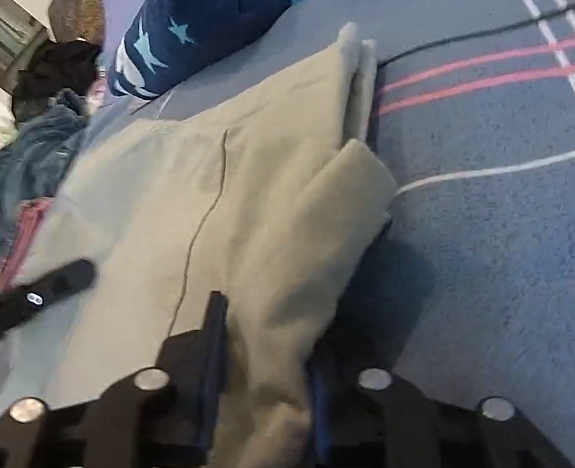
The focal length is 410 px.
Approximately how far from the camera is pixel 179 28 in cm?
28.4

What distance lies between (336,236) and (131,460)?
7.2 cm

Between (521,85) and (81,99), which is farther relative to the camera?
(81,99)

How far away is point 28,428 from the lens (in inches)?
2.40

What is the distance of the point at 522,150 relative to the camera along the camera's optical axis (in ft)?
0.358

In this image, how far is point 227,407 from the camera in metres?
0.101

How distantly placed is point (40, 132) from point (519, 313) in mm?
1226

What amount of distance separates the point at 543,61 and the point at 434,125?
5.0 centimetres

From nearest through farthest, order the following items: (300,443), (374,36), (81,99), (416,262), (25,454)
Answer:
(25,454), (300,443), (416,262), (374,36), (81,99)

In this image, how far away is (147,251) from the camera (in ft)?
0.616

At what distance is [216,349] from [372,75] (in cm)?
12.6

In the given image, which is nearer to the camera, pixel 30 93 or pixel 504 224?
pixel 504 224

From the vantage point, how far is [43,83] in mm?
1175

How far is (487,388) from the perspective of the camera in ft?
0.278

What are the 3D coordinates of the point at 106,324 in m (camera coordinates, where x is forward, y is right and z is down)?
(0.184, -0.088, 0.046)

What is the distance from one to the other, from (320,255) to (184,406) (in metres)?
0.050

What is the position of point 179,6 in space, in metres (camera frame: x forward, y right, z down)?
(0.270, -0.080, -0.172)

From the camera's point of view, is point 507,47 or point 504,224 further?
point 507,47

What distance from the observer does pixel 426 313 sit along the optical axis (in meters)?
0.105

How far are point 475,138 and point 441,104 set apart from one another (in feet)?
0.074

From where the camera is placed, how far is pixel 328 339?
9.9 cm

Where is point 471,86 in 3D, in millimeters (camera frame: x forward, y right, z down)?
(132, 68, -52)

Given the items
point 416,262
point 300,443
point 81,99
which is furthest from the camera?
point 81,99
